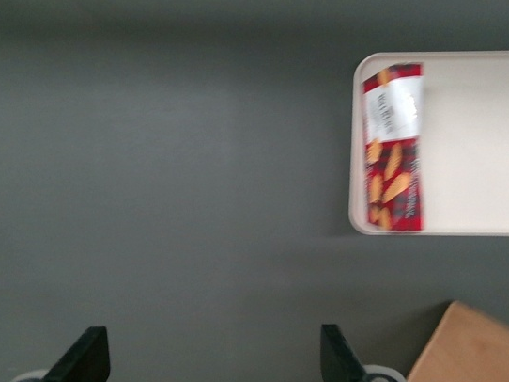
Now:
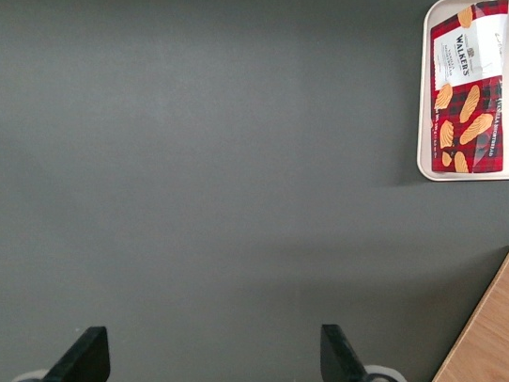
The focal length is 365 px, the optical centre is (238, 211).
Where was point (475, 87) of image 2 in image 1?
[398, 145]
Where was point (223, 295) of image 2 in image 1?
[157, 340]
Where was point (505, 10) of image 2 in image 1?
[419, 73]
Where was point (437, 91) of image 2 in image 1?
[368, 145]
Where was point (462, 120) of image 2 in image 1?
[386, 178]
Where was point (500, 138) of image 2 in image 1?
[418, 199]
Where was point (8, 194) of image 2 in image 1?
out of view
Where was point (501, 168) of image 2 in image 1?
[421, 228]
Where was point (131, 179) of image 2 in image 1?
[68, 221]
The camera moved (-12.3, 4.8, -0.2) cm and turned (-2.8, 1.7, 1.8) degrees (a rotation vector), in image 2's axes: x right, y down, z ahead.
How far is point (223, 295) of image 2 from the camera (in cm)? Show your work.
Match in image 1: (157, 340)
Lens distortion: small
With the camera's turn undone = (157, 340) rotated by (2.8, -1.7, -1.8) degrees = (151, 324)
Disparity in x = 151 − 223 = -72 px
Pixels from centre = 151 − 238 = -87 px
Depth = (focal length × move right − pixels from centre × move ahead) / disparity = (365 × (-12.3) − (-87) × (-0.2)) / (-72) = (-4489.5 − 17.4) / (-72) = -4506.9 / (-72) = 62.6 cm
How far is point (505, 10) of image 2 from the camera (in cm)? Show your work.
Match in image 1: (419, 73)
Lens distortion: small
With the camera's turn undone = (419, 73) rotated by (2.8, -1.7, -1.8) degrees = (404, 49)
Disparity in x = 404 − 505 = -101 px
Pixels from centre = 404 − 238 = 166 px
Depth = (focal length × move right − pixels from centre × move ahead) / disparity = (365 × (-12.3) − 166 × (-0.2)) / (-101) = (-4489.5 − (-33.2)) / (-101) = -4456.3 / (-101) = 44.1 cm
